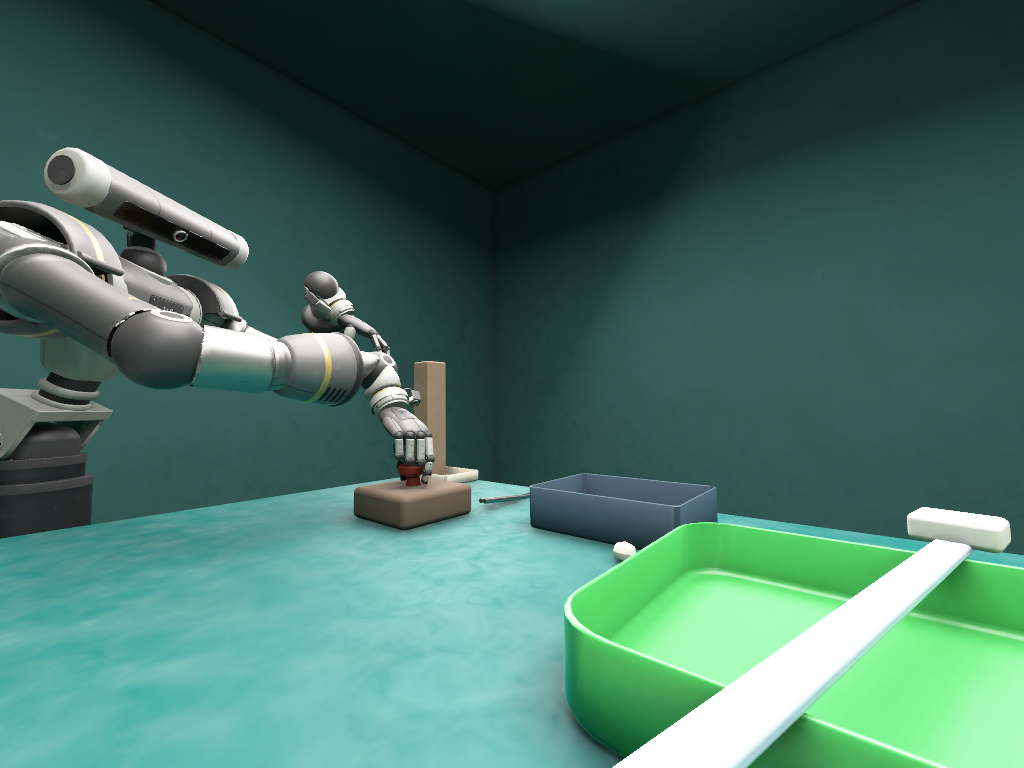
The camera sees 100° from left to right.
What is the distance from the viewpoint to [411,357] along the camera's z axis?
2.70 m

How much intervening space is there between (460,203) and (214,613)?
3097 mm

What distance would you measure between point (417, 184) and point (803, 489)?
277.1 cm

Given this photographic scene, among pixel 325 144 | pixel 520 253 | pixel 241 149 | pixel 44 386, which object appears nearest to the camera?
pixel 44 386

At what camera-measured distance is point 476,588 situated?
418mm

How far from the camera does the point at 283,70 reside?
7.017ft

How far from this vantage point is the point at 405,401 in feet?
2.41

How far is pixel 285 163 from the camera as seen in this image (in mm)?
2160

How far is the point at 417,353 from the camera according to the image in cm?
273.4

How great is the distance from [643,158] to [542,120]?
64.0 centimetres

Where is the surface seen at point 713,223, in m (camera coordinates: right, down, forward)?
(1.077, -0.858, 2.304)

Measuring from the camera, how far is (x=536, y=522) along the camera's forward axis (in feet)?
2.03

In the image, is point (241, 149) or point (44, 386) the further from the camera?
point (241, 149)

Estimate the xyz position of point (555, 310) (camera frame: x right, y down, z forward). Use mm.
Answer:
(297, -502, 2944)

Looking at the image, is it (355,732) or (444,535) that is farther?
(444,535)

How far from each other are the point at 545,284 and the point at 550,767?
2940 millimetres

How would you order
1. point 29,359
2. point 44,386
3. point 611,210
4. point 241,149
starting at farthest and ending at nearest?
1. point 611,210
2. point 241,149
3. point 29,359
4. point 44,386

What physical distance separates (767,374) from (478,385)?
5.962 ft

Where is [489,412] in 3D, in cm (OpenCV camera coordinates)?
(-16.8, 21.3, 321.9)

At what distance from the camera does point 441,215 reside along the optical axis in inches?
115.79

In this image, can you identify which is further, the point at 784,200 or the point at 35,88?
the point at 784,200

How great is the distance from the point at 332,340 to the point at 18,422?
1.883 feet

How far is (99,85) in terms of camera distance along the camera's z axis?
5.387ft
